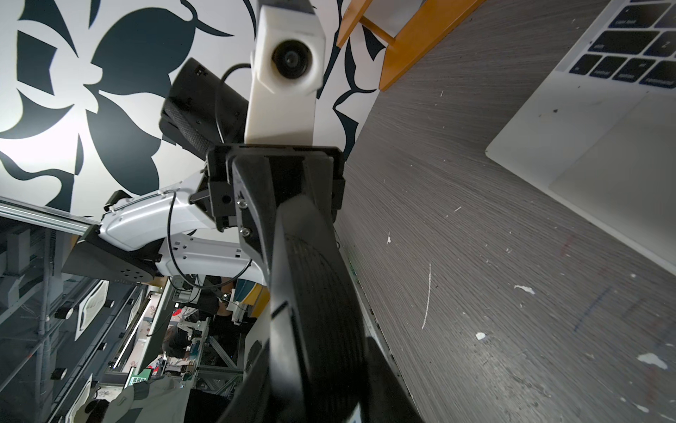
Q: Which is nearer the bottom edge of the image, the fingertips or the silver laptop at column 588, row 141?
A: The fingertips
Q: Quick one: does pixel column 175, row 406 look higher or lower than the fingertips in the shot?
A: Lower
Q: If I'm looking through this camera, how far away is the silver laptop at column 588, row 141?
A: Around 20.2cm
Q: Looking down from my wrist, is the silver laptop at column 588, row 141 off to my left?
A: No
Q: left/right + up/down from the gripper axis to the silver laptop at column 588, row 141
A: Right by 22.4cm; up by 4.9cm
